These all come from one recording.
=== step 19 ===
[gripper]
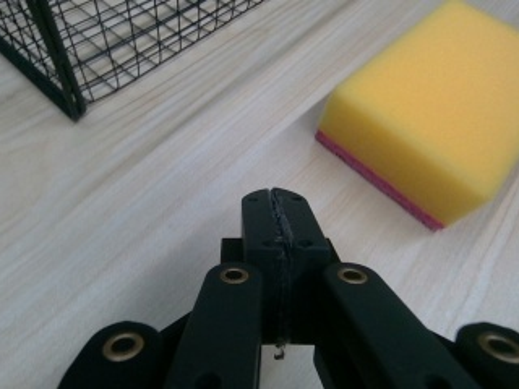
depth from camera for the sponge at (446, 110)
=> Roughly 14.8 centimeters from the viewpoint.
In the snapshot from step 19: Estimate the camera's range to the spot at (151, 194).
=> Around 14.4 centimeters.
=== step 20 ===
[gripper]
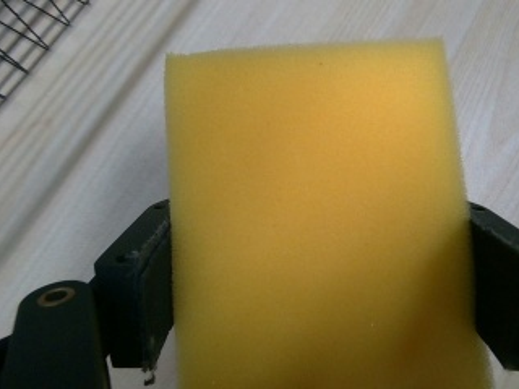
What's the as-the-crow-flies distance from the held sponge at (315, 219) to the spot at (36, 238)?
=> Roughly 12.2 centimeters in a straight line.
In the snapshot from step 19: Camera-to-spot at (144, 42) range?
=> 18.4 centimeters or so.
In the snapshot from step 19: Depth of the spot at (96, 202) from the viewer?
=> It's about 13.9 centimeters away.
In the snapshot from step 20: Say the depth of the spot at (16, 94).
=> The camera is 14.9 centimeters from the spot at (16, 94).
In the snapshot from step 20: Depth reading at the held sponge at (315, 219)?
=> The depth is 7.1 centimeters.
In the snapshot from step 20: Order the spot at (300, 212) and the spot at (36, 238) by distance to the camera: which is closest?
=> The closer one is the spot at (300, 212).
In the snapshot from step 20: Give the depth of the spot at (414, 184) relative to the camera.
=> Estimated at 7.1 centimeters.
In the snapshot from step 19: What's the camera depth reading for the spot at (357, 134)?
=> Roughly 15.1 centimeters.
